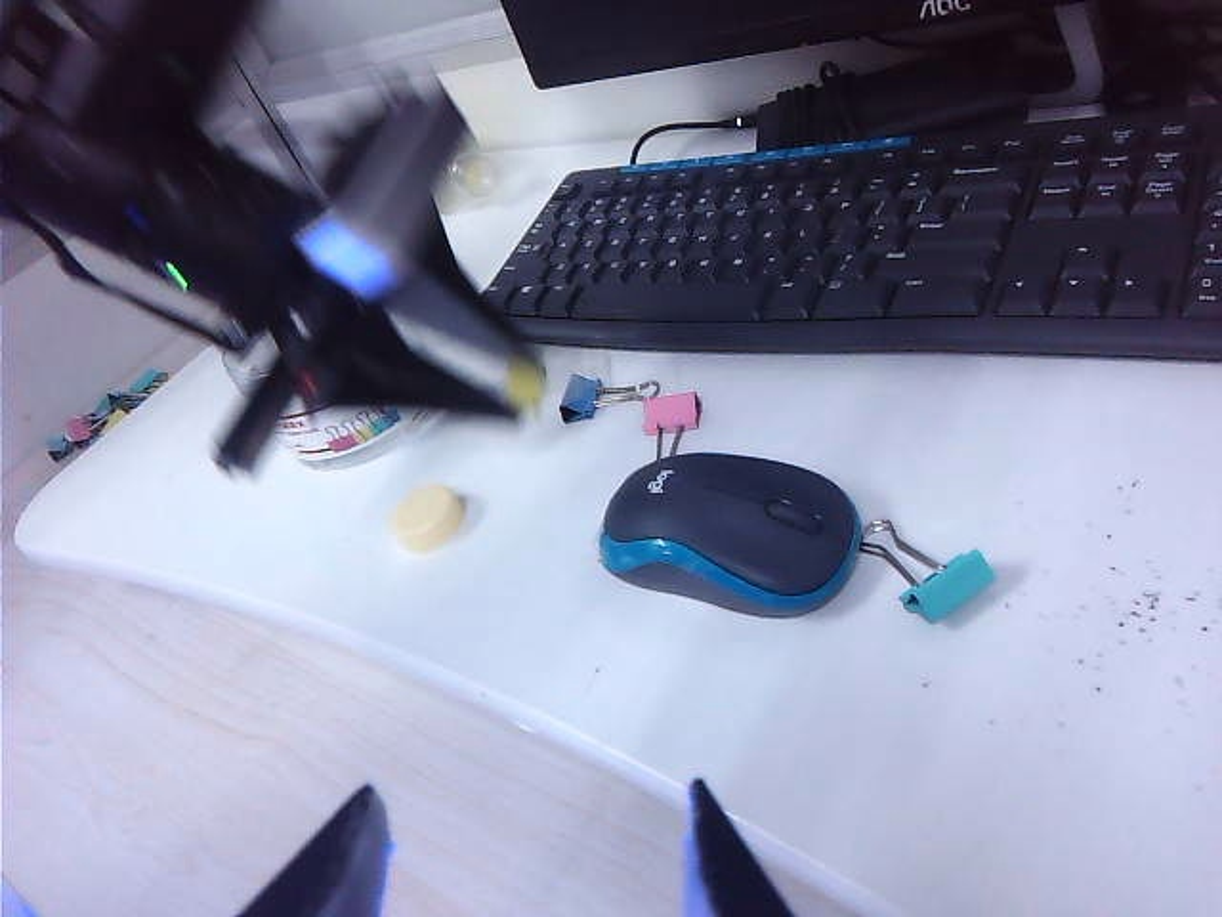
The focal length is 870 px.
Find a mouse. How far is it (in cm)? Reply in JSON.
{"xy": [739, 533], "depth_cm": 29.6}
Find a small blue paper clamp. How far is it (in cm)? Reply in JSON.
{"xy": [957, 581], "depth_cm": 27.3}
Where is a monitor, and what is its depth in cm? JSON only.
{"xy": [575, 42], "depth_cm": 53.3}
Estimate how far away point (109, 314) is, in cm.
81.4
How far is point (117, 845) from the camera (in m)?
0.41
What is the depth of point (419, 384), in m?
0.35
